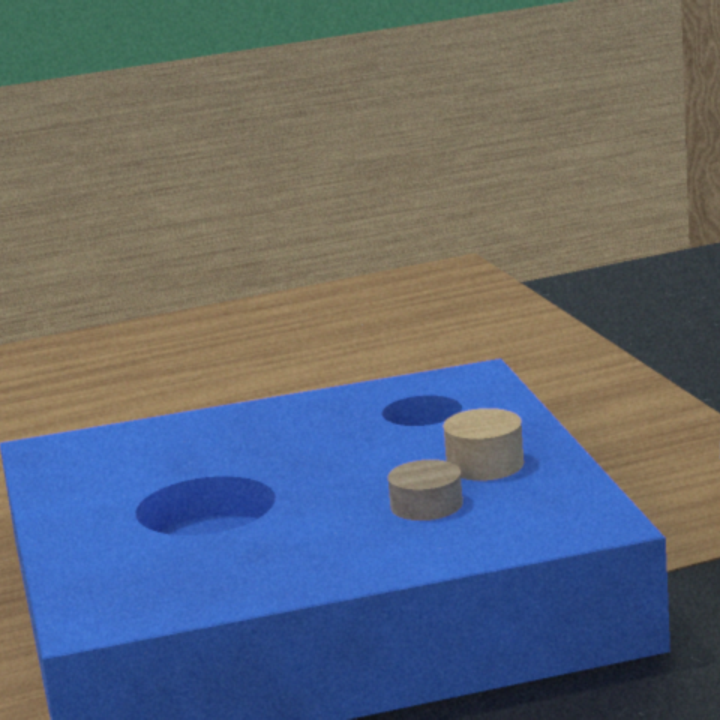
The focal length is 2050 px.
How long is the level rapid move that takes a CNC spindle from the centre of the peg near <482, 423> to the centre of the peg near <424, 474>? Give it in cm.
3.4 cm

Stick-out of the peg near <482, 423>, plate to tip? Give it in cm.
1.4 cm

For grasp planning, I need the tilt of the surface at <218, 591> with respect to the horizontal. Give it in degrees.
0 deg

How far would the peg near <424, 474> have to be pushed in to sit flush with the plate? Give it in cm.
1.0 cm

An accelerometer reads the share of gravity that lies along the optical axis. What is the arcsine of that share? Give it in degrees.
20 deg

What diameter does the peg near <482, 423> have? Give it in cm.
2.5 cm

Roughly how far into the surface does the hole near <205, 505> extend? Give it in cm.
1.4 cm

